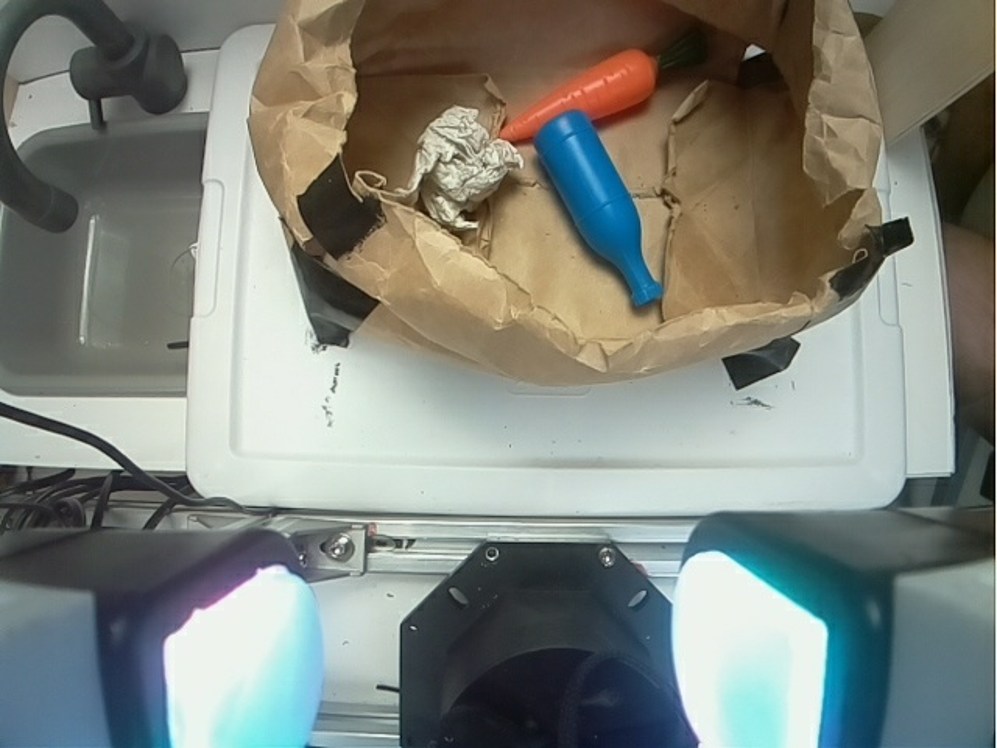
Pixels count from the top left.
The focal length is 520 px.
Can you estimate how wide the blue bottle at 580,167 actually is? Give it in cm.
3.1 cm.
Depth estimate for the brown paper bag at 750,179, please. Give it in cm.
29.2 cm.
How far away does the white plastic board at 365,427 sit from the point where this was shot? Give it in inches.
11.4 in.
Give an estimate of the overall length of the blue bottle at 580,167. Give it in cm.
11.0 cm.
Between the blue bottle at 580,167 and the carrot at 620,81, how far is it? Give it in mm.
61 mm.
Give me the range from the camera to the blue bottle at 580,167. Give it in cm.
26.9 cm.
